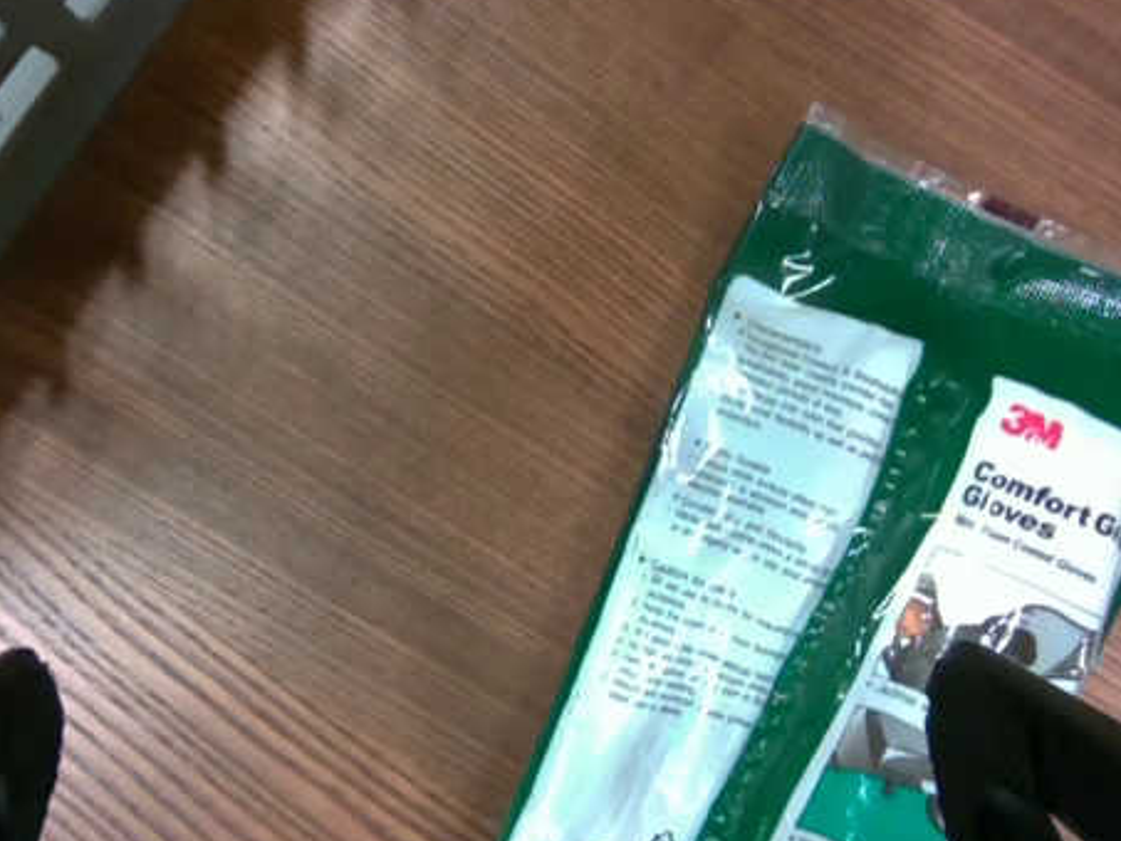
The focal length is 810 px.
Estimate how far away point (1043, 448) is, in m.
0.21
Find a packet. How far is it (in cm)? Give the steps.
Pixel: (946, 406)
Opposite edges: (648, 472), (1086, 675)
Size in the image = √((1086 - 648)² + (675 - 472)²) = 483 px
Real size ≈ 12.8 cm
Distance from the camera = focal length · real size / size in the image = 810 · 12.8 / 483 = 21.5 cm
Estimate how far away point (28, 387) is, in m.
0.22
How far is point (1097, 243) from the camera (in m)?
0.22
